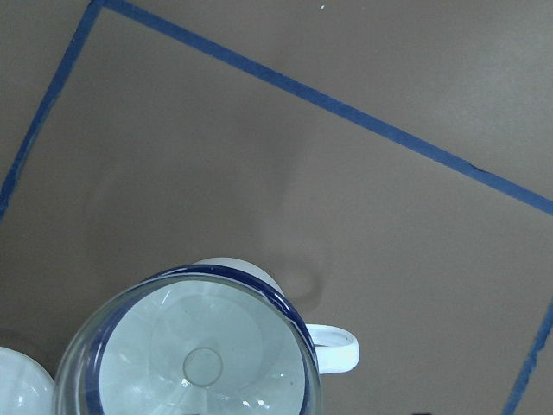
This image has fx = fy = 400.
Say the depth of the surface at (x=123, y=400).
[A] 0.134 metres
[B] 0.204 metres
[B] 0.204 metres
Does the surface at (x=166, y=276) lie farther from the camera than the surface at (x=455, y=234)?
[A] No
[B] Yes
[A] No
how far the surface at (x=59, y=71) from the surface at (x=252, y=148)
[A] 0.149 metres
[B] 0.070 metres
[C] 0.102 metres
[A] 0.149 metres
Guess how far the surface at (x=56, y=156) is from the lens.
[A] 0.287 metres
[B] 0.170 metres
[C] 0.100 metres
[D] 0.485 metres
[A] 0.287 metres
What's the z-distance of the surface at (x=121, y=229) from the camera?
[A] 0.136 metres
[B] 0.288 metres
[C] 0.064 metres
[B] 0.288 metres
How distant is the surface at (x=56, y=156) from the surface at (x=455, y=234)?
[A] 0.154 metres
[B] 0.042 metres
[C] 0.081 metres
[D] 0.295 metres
[D] 0.295 metres
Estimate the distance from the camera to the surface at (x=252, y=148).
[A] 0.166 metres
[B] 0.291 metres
[B] 0.291 metres
